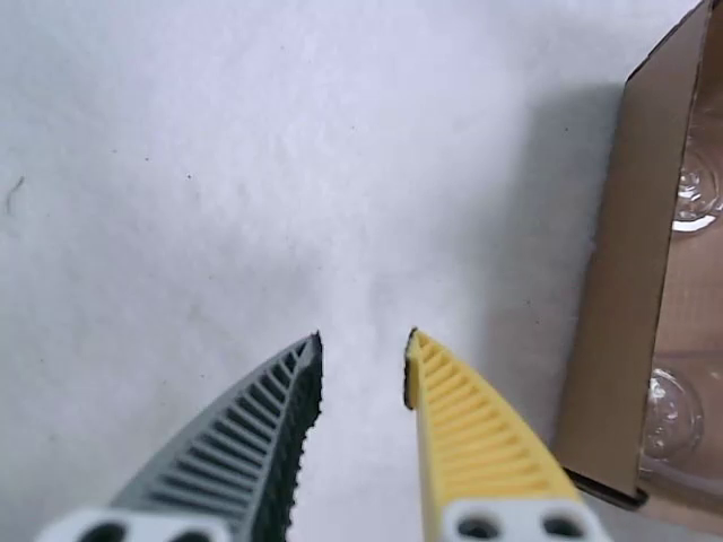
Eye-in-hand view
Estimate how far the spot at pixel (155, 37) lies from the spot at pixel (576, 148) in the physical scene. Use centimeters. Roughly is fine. 16 cm
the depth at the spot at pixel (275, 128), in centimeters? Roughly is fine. 19 cm
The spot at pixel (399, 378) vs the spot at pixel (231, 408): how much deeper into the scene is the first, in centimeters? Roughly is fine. 7 cm
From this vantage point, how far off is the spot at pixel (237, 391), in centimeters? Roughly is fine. 10 cm
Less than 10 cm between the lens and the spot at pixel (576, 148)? No
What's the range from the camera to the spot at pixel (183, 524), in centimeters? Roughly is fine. 7 cm
